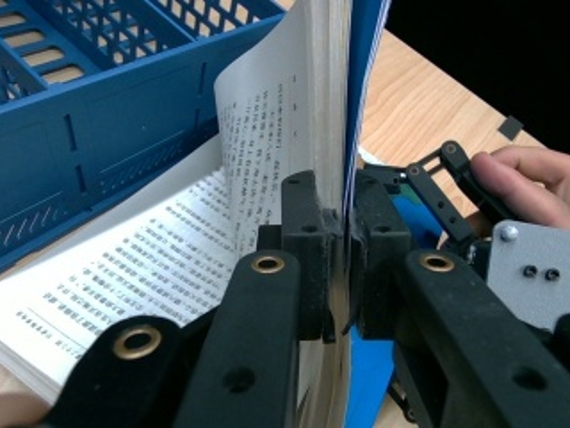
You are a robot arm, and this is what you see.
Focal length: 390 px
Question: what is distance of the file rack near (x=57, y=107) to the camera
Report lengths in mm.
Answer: 168

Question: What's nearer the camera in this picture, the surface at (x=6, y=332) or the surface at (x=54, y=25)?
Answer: surface at (x=6, y=332)

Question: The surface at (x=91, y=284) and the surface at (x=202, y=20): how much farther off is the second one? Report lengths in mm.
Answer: 113

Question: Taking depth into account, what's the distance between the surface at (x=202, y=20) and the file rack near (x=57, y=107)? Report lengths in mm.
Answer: 193

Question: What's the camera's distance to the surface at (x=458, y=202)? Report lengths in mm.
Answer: 334

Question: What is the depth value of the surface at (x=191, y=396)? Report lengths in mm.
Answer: 49

